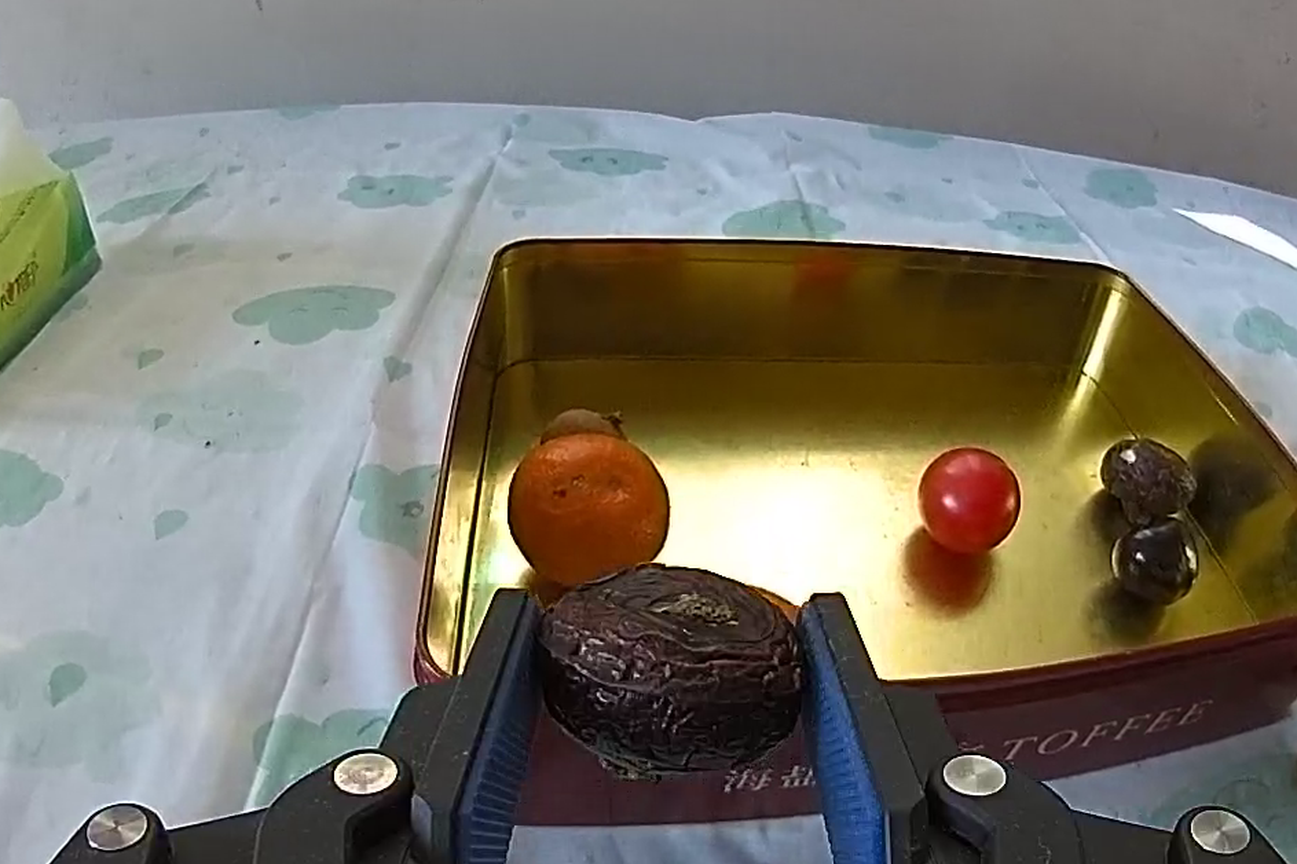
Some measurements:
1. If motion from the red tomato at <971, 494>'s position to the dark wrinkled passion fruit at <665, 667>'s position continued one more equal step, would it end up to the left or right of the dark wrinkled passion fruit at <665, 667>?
left
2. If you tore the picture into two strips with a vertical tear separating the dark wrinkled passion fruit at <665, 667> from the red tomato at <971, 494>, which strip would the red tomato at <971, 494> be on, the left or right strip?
right
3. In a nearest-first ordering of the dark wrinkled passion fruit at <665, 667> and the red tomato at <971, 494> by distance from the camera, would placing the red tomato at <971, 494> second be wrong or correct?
correct
